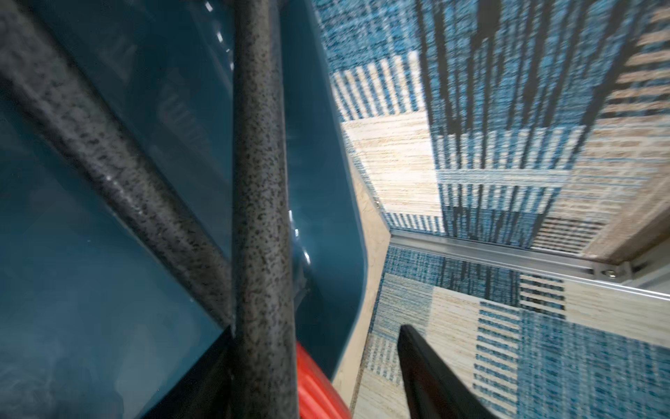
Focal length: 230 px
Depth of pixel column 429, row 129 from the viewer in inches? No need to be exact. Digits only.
11
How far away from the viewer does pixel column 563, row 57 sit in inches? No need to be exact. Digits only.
7
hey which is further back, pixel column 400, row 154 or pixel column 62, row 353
pixel column 400, row 154
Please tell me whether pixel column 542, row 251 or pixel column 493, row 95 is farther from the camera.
pixel column 542, row 251
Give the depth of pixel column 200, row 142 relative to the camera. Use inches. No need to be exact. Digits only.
6
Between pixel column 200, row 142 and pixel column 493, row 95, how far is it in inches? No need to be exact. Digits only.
11
